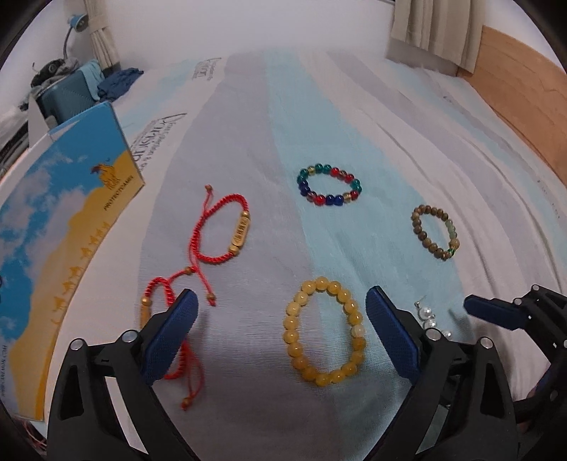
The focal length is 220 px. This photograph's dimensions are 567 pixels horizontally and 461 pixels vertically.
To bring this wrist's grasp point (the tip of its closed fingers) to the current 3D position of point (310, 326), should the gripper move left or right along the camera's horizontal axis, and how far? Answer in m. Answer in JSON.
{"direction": "right", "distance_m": 0.020}

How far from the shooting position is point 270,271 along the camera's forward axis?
0.162m

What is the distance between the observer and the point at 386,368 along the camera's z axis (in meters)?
0.118

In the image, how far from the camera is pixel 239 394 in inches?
4.25

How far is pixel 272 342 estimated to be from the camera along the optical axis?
131 millimetres

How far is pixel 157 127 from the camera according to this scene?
1.167 ft

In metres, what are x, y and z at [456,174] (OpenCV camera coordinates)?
(0.269, -0.089, 0.246)

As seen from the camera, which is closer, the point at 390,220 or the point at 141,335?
the point at 141,335

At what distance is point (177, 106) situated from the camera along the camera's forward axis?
0.428 metres

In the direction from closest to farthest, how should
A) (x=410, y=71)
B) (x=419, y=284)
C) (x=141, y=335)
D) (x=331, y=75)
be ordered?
(x=141, y=335) < (x=419, y=284) < (x=331, y=75) < (x=410, y=71)

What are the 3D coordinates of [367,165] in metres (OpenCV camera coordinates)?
(0.107, -0.084, 0.247)

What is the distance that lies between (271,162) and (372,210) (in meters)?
0.126

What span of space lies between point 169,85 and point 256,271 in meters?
0.788

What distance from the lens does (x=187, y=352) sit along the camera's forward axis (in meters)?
0.121

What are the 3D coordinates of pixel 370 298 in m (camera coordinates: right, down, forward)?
(0.048, 0.035, 0.107)

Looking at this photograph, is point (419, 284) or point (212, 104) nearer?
point (419, 284)

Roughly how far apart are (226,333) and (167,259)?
0.266 ft

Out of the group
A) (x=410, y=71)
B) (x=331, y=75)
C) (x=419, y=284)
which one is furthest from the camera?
(x=410, y=71)

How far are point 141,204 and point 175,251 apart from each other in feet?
0.292

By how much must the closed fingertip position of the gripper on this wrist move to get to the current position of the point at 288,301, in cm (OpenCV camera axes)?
(0.5, 1.4, 1.7)

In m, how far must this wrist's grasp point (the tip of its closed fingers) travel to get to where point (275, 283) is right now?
0.026

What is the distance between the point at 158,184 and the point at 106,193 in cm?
6.8

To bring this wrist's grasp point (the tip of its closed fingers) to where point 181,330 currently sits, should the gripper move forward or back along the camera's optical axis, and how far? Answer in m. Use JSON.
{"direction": "back", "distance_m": 0.042}

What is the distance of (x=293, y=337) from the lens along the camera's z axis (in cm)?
13.1

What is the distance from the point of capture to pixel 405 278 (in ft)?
0.517

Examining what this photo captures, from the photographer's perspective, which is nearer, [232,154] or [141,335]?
[141,335]

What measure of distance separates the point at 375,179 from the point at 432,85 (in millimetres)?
971
